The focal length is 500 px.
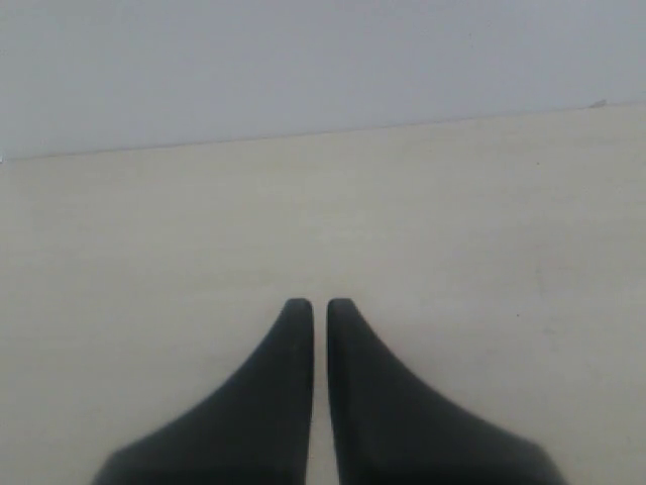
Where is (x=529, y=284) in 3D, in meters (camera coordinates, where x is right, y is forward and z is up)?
(0.164, 0.394, -0.051)

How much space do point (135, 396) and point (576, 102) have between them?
1.958ft

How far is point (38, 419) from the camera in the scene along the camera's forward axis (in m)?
0.327

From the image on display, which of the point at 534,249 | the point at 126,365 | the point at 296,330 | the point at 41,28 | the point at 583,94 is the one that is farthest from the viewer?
the point at 583,94

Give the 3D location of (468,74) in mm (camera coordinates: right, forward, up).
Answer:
(178, 600, 174)

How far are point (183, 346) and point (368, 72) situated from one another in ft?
1.244

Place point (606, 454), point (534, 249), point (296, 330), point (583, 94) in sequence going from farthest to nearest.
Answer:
1. point (583, 94)
2. point (534, 249)
3. point (606, 454)
4. point (296, 330)

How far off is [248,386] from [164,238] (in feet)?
1.394

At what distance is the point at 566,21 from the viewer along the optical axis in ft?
1.865

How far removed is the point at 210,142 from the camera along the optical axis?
63.8 cm

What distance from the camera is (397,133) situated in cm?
63.0

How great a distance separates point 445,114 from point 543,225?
0.229m

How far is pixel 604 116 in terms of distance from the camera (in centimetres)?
63.1

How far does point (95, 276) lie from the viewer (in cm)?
43.9

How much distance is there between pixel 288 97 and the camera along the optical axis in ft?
1.960

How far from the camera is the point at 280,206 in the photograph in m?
0.509

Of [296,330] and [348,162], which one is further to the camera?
[348,162]

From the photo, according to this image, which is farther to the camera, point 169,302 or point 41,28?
point 41,28

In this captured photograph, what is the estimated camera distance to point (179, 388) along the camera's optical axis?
1.111 feet

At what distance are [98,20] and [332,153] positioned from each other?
290mm

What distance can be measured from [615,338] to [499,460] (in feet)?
1.145

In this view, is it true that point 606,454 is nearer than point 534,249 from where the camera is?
Yes

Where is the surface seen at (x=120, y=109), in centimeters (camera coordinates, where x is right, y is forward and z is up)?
(-23.8, 59.6, 13.1)
